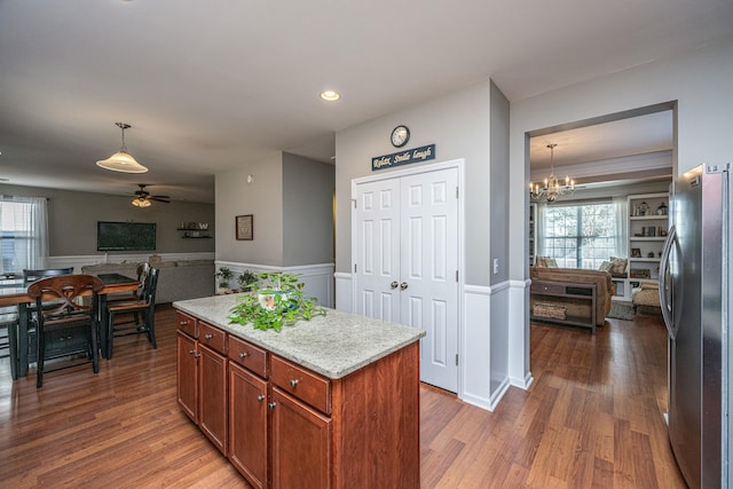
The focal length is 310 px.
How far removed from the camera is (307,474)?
1.29 metres

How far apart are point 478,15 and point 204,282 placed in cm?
648

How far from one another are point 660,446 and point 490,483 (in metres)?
1.26

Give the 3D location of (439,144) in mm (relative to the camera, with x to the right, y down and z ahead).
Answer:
(666, -912, 2799)

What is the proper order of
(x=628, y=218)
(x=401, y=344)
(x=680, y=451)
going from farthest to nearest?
(x=628, y=218), (x=680, y=451), (x=401, y=344)

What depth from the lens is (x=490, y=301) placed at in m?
2.53

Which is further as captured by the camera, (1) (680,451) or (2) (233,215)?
(2) (233,215)

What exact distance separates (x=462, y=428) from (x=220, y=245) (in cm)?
524

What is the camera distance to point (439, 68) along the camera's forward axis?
7.80 feet

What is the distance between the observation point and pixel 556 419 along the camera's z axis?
2.33 metres

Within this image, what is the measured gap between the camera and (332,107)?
306cm

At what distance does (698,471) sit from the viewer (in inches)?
59.6

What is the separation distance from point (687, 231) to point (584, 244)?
22.8ft

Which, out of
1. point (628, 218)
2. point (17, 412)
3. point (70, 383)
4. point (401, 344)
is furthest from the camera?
point (628, 218)

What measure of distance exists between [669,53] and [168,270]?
24.0ft

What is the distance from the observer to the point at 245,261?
206 inches

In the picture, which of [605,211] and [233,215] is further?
[605,211]

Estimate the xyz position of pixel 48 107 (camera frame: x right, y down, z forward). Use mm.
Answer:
(-3114, -1346, 2996)

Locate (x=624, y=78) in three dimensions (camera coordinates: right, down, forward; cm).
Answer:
(204, -131, 242)

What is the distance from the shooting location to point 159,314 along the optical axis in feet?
18.4

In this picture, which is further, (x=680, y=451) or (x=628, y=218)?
(x=628, y=218)

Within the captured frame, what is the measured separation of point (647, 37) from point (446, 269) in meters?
2.10

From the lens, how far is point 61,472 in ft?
5.90
